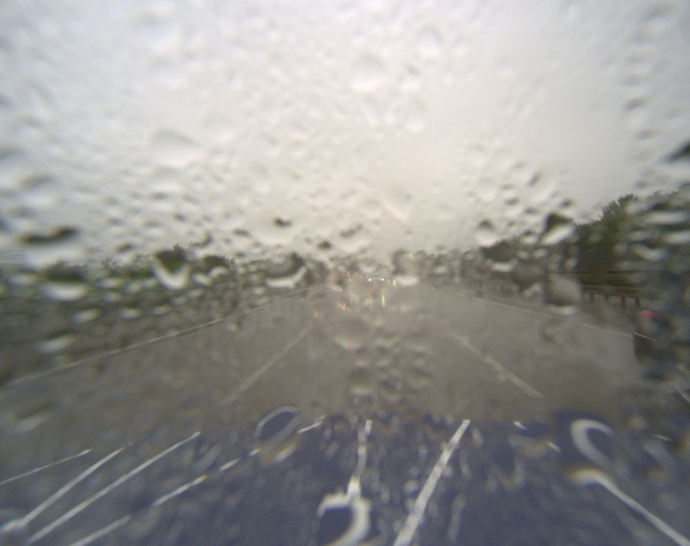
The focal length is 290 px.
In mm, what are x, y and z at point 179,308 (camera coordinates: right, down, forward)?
(-8071, 1763, 14965)

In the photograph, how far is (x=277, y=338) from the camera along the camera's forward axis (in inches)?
310

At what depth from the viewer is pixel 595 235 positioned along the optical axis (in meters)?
36.3

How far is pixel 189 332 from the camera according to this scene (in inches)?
374

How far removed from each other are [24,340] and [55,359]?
2.76 meters

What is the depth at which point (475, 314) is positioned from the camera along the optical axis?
980cm

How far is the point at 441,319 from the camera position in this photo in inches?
373

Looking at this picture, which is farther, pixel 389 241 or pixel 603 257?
pixel 603 257

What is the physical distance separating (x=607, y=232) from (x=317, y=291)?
3724cm

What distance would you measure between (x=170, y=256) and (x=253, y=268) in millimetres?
13214

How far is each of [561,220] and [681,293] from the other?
5308 cm

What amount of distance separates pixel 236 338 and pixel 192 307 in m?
9.06

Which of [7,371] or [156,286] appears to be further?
[156,286]

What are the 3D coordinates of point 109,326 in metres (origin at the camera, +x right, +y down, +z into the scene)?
(-8.38, 1.94, 11.13)

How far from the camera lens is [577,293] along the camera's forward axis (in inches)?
177

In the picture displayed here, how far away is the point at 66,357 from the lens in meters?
7.24

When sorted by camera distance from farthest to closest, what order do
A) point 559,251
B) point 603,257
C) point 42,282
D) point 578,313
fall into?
point 559,251 → point 603,257 → point 42,282 → point 578,313

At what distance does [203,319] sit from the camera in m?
12.5

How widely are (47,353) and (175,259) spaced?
2276 cm

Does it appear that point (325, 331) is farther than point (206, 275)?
No

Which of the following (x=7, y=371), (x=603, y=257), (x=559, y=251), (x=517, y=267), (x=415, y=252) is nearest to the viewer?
(x=415, y=252)

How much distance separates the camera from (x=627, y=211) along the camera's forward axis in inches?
1283

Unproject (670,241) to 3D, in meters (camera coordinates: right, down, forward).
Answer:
(32.59, -3.11, 25.96)
